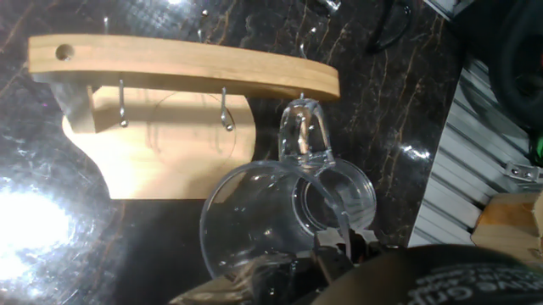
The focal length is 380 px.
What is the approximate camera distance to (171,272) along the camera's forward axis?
41.6 centimetres

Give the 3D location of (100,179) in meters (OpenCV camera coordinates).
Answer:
(-0.183, 0.025, 0.399)

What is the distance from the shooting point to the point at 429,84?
0.61m

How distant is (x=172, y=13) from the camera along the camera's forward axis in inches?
17.76

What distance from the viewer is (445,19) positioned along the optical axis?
64.2cm

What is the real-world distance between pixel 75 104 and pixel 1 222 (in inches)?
6.72

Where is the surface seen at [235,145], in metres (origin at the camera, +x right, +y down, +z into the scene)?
(-0.049, -0.012, 0.453)

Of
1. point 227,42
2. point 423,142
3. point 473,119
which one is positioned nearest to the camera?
point 227,42

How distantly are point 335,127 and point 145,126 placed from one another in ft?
0.81

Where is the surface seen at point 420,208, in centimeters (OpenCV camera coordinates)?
(21.1, 7.9, 56.8)

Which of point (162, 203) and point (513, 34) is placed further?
point (513, 34)

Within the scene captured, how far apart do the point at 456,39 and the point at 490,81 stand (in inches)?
4.68

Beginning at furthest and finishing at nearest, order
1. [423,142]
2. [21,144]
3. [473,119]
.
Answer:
[473,119] > [423,142] > [21,144]

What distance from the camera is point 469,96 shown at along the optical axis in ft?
2.11

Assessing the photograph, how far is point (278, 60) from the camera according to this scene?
242mm

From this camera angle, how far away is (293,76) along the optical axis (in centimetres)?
24.6

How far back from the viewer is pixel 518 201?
57.9 centimetres

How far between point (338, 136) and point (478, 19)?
294mm

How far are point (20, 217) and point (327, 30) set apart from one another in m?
0.43

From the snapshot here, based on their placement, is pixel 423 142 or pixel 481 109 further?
pixel 481 109

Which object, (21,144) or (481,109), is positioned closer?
(21,144)

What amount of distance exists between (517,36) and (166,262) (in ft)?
1.72

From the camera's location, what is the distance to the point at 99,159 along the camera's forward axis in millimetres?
395
